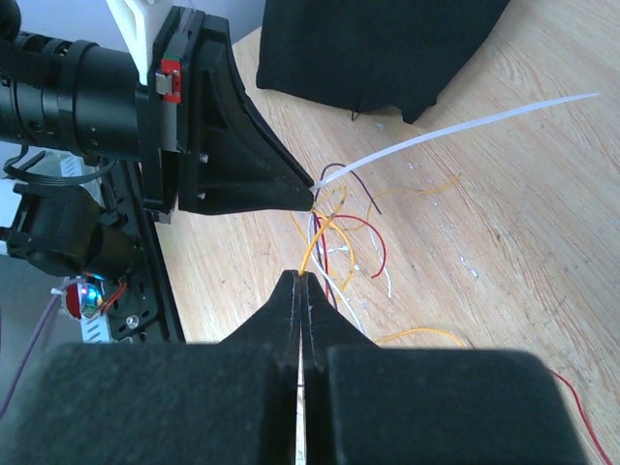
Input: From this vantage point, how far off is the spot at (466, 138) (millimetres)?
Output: About 397 millimetres from the camera.
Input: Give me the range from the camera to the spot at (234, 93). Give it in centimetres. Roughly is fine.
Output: Approximately 20 centimetres.
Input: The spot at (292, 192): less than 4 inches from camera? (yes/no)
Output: No
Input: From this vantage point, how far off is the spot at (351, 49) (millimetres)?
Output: Around 447 millimetres.
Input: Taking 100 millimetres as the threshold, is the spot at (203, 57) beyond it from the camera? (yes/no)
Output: Yes
